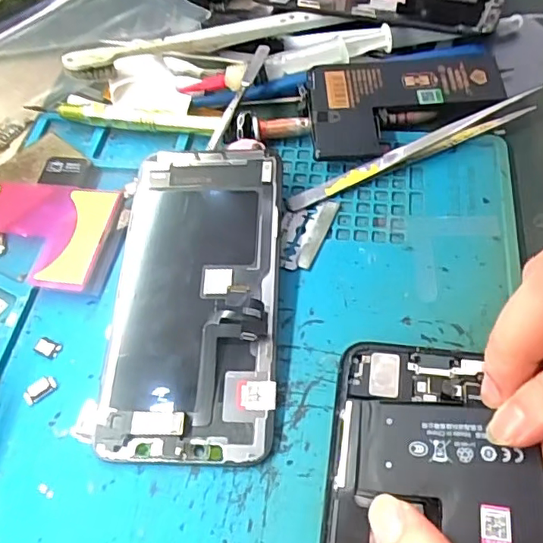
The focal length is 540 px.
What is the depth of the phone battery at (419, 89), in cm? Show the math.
Edges: (310, 116), (506, 94)
Real span ≈ 9.8 cm
Apparent span = √((506 − 310)² + (116 − 94)²) = 197 px
Distance = focal length × real span / apparent span = 540 × 9.8 / 197 = 26.9 cm
